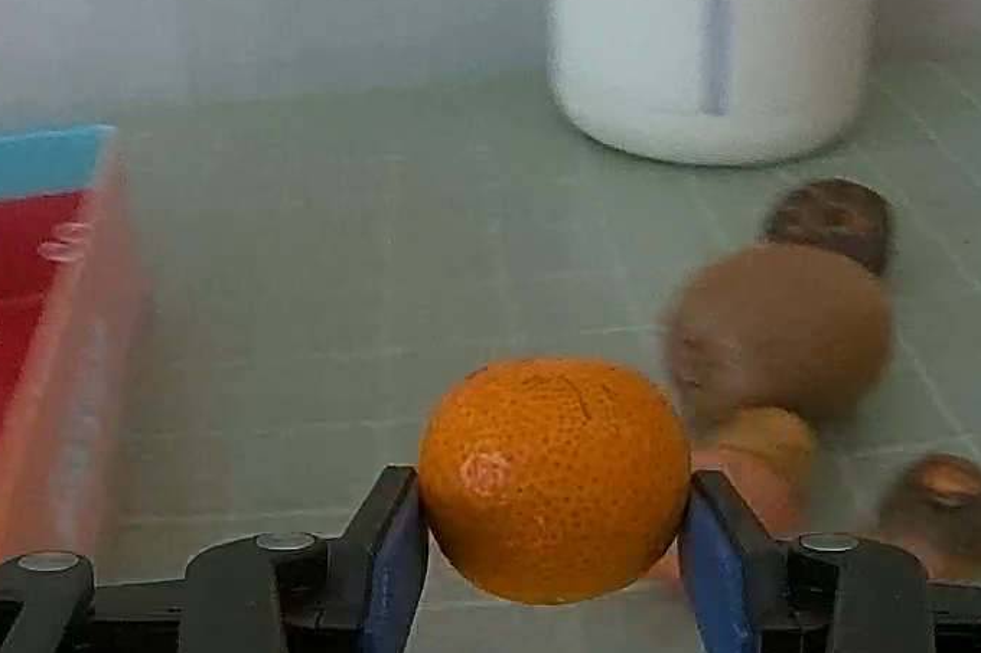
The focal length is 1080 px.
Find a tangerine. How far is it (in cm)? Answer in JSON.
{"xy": [553, 466], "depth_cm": 12.4}
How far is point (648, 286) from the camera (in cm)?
33.7
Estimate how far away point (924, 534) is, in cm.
20.6
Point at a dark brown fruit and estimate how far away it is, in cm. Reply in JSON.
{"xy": [833, 212], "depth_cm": 32.2}
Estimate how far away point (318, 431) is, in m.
0.277
